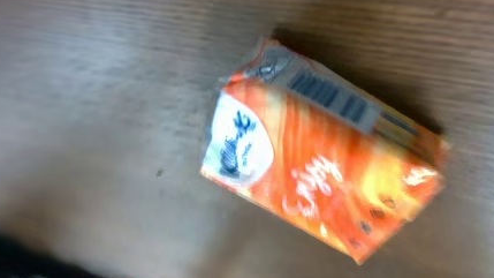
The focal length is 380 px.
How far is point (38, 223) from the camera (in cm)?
32.7
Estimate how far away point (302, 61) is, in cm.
12.9
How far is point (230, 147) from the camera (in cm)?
13.5
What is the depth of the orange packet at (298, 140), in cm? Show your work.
Physical size: about 7.6 cm
Opposite edges: (220, 96), (420, 209)
Apparent size = sqrt((420 - 220)^2 + (209 - 96)^2) = 230 px
Depth = focal length * physical size / apparent size = 380 * 7.6 / 230 = 12.6 cm
